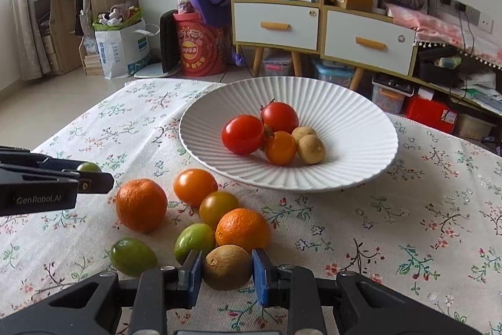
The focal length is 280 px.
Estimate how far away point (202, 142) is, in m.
0.248
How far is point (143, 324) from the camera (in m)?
0.061
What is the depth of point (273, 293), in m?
0.093
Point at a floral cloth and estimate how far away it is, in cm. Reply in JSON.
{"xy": [436, 230], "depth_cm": 19.5}
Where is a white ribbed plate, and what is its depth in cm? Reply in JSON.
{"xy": [359, 139], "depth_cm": 24.7}
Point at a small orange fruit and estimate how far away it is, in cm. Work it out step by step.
Location: (141, 201)
Endpoints: (133, 230), (148, 179)
Span in the image = √((148 − 133)² + (230 − 179)²) = 53 px
Actual span ≈ 4.1 cm
Distance from the camera = focal length × actual span ÷ span in the image = 280 × 4.1 ÷ 53 = 21.7 cm
